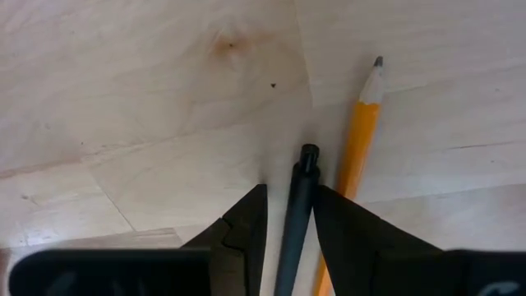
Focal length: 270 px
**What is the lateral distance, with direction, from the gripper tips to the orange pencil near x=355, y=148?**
2.0 centimetres right to line up with the orange pencil near x=355, y=148.

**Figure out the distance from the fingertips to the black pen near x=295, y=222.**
It's 1.1 centimetres.

